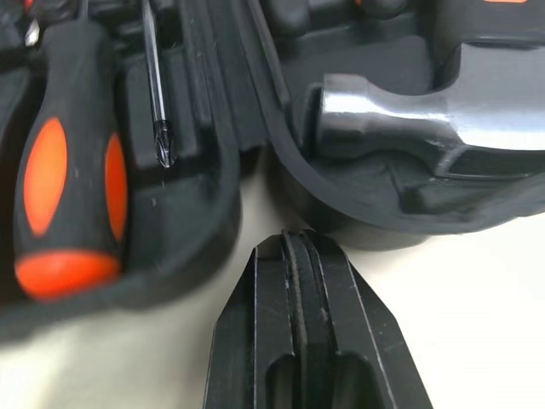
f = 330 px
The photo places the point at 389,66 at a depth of 4 inches.
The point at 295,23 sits 4 inches from the camera.
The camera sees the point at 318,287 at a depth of 3 inches.
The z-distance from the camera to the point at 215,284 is 4 inches.
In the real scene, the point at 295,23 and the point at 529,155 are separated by 3 inches, point to point.
